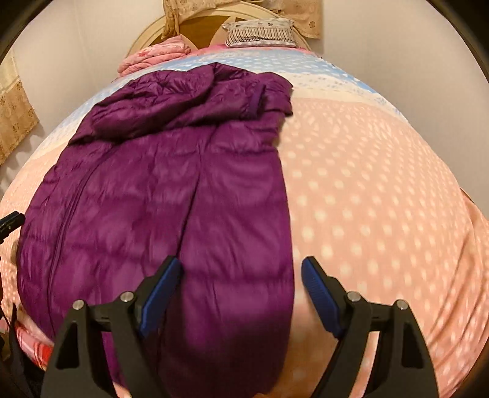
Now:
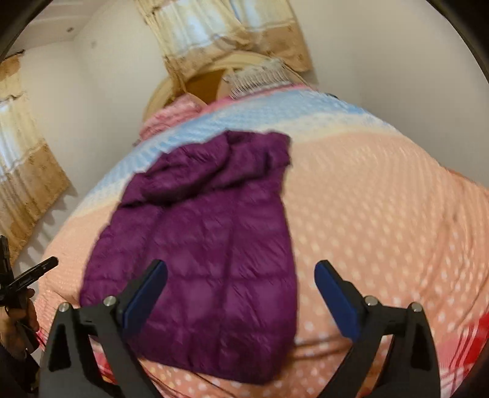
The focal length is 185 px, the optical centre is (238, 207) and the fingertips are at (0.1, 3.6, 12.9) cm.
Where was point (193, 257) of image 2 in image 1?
[129, 223]
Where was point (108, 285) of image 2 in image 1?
[36, 246]
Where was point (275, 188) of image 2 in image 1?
[269, 134]
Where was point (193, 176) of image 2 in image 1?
[158, 106]
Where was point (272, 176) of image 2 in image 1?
[266, 121]
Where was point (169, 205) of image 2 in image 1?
[121, 142]
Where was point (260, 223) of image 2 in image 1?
[242, 184]
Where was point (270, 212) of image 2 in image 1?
[260, 169]
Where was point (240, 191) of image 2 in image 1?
[218, 132]
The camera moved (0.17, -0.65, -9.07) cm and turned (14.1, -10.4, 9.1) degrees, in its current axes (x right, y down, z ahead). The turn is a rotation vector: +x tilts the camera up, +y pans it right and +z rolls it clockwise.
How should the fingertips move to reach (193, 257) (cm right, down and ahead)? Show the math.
In image 1: (129, 223)
Lens distortion: noticeable, but triangulation still works here
With the camera's turn undone = (129, 223) rotated by (-14.1, 10.4, -9.1) degrees = (172, 282)
Shift in y = 282 - 257 = 25 px
Pixels from centre = 282 - 207 = 75 px
Depth = (focal length × move down - pixels from centre × move ahead) / shift = (185 × (-0.65) - 75 × (-9.07)) / 25 = (-120.25 - (-680.25)) / 25 = 560 / 25 = 22.4 cm
Right of the camera ≈ -5.7 cm
Down from the camera ≈ 6.4 cm
From the fingertips = (right, down, depth) - fingertips = (-5.7, 6.4, 22.4) - (0.1, 3.6, 12.9) = (-5.8, 2.8, 9.5) cm
Between the fingers? no
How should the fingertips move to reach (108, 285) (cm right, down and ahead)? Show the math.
In image 1: (36, 246)
Lens distortion: too large to triangulate
Depth by eye ≈ 22.6 cm
Right of the camera ≈ -21.3 cm
Down from the camera ≈ 12.6 cm
From the fingertips = (right, down, depth) - fingertips = (-21.3, 12.6, 22.6) - (0.1, 3.6, 12.9) = (-21.4, 9.0, 9.7) cm
Between the fingers? no
